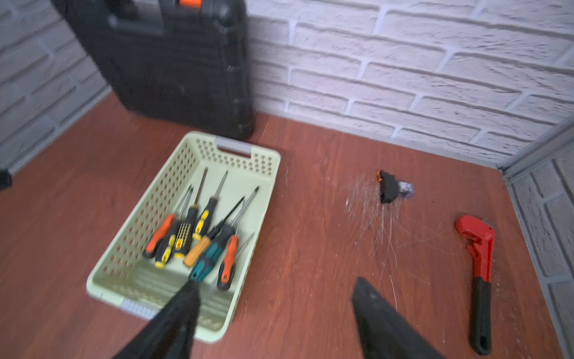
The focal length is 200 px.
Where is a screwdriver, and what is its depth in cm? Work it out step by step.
Position in the image: (184, 241)
Endpoints: (178, 258), (204, 169)
Apparent size = sqrt((204 - 178)^2 + (258 - 169)^2) = 93 px
True size: about 18.2 cm
Distance from the camera = focal length * true size / apparent size = 200 * 18.2 / 93 = 39.1 cm
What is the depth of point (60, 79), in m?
0.567
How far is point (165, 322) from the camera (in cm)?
6.7
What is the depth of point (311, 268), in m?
0.367
